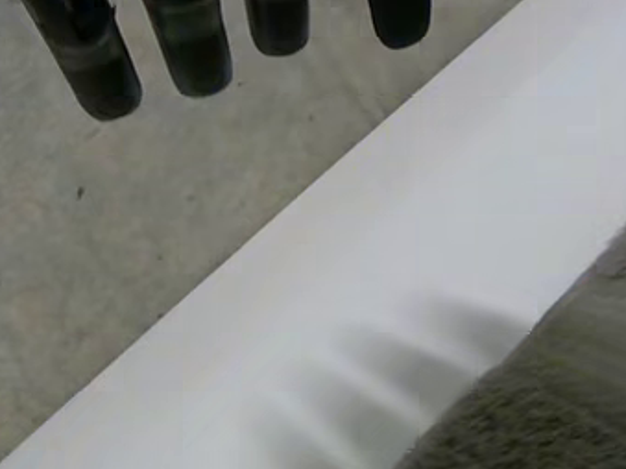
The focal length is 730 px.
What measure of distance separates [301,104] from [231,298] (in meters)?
0.169

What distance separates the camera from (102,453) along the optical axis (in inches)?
15.75

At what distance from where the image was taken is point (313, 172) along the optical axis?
57.3 centimetres

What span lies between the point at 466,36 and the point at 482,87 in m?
0.132

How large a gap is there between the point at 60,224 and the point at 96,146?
5.7 centimetres

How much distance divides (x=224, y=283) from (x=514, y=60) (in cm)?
25.5

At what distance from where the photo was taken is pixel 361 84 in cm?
58.1

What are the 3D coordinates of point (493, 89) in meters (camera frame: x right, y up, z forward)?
(0.120, 0.096, 0.480)

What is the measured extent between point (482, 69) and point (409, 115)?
6.4 cm

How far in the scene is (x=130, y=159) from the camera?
1.730 feet

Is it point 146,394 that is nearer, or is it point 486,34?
point 146,394

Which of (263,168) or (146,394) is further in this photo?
(263,168)

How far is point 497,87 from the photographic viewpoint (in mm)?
478

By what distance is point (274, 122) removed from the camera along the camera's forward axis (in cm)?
56.0

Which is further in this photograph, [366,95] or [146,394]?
[366,95]

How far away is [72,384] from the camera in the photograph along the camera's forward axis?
1.720 ft

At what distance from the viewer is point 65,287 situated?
519 mm

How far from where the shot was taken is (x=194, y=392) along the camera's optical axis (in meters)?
0.397

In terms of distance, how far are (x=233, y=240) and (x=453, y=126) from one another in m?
0.187

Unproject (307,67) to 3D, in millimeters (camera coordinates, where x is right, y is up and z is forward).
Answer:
(-2, 125, 565)

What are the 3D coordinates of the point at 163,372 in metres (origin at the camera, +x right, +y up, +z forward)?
(-0.089, -0.084, 0.450)
